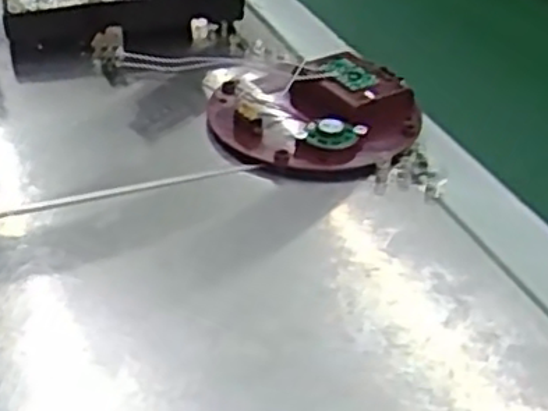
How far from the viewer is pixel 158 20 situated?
58.2cm

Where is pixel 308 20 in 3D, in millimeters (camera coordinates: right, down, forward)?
(26, -137, 611)

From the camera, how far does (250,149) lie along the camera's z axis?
45.0 cm

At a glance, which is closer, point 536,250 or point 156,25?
point 536,250

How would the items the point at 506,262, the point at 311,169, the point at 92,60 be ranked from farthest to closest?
the point at 92,60, the point at 311,169, the point at 506,262

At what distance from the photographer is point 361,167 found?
0.444 meters

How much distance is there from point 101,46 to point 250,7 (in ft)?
0.442

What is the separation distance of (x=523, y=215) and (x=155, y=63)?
25.0cm

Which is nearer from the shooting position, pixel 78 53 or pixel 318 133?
pixel 318 133

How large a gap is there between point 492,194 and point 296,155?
0.104 m

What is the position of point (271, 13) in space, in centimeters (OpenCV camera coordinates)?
(-0.2, -14.3, 61.4)

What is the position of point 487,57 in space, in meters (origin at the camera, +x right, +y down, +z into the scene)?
(0.279, -0.193, 1.097)

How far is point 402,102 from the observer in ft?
1.572

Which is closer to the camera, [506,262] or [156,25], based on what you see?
[506,262]

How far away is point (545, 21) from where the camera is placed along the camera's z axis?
0.960m

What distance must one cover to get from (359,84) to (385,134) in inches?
1.47

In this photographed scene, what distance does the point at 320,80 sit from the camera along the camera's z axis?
48.8 centimetres

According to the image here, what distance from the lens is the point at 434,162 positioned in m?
0.450

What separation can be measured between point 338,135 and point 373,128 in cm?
2.1

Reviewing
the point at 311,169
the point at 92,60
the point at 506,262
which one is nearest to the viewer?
the point at 506,262

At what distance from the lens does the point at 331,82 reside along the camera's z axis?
48.4cm

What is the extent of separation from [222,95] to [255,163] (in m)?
0.069

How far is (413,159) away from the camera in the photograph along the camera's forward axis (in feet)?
1.470
